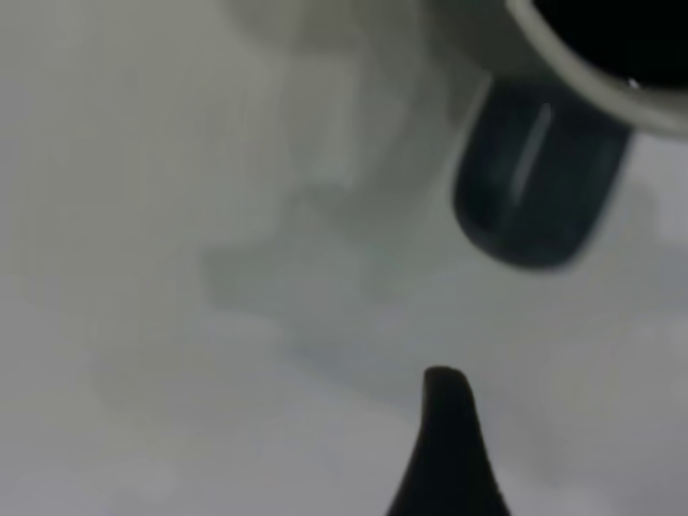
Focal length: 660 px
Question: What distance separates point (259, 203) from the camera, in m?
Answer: Approximately 0.582 m.

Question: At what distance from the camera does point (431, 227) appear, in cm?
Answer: I'd estimate 58.7 cm.

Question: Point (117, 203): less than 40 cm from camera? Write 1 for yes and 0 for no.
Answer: 0

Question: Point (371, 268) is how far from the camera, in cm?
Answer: 60.2 cm, roughly.

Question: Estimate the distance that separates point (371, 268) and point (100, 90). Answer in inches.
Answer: About 10.8 in apart.

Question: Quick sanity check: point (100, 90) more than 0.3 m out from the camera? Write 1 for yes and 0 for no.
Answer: 1

